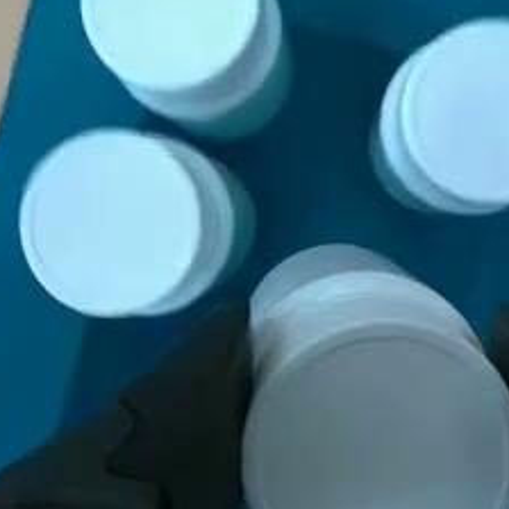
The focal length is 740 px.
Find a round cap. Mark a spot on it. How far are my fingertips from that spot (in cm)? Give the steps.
Where the fingertips would meet: pixel (374, 338), depth ≈ 11.0 cm
Round cap: pixel (110, 219), depth ≈ 14.0 cm
Forward = object depth - fingertip depth = 14.0 - 11.0 = 3.0 cm
Right of the fingertips ≈ -4.7 cm
Down from the fingertips ≈ -1.7 cm
Total distance = √(forward² + right² + down²) = √(3.0² + (-4.7)² + (-1.7)²) = 5.8 cm
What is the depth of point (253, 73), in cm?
15.9
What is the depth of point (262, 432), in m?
0.089
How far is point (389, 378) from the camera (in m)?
0.089
